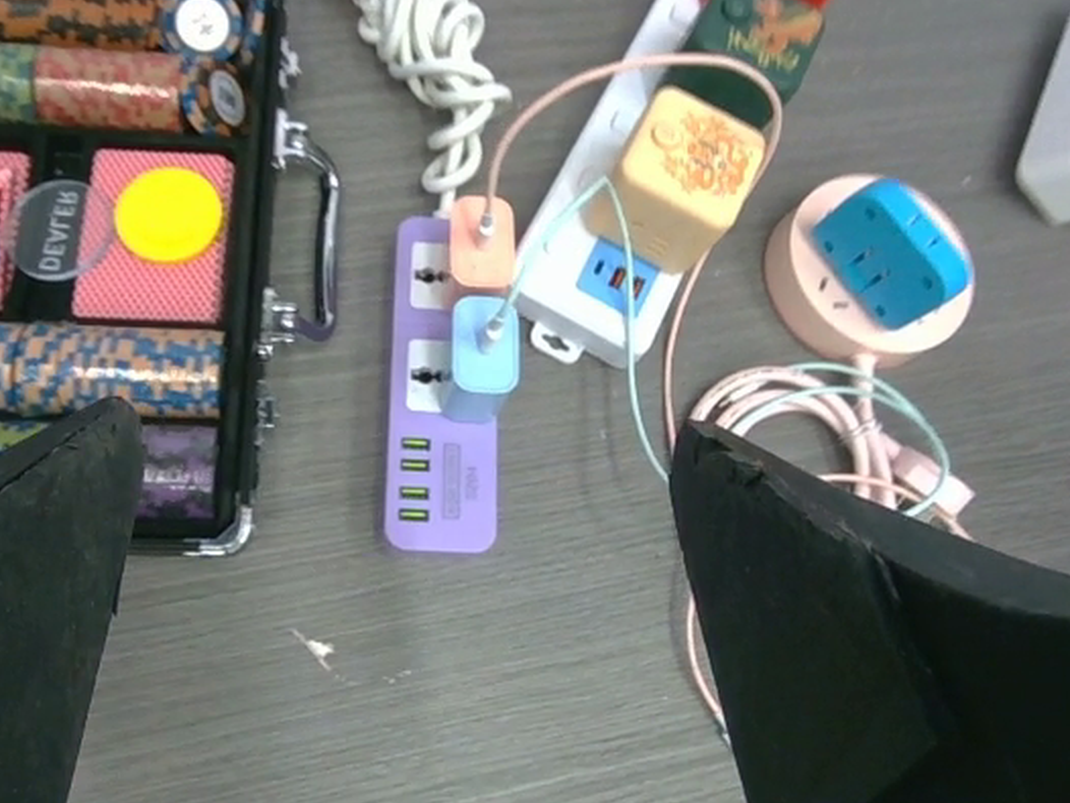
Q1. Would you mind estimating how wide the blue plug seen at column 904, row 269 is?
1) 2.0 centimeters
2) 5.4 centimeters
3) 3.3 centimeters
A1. 2

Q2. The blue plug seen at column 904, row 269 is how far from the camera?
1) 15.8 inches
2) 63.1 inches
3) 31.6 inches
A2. 1

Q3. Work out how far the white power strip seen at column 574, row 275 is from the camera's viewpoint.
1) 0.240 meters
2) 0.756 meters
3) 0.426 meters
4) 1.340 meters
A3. 3

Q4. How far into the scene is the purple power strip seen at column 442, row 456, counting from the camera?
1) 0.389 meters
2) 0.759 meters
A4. 1

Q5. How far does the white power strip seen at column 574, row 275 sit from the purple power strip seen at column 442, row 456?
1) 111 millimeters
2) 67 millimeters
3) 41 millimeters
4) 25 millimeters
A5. 1

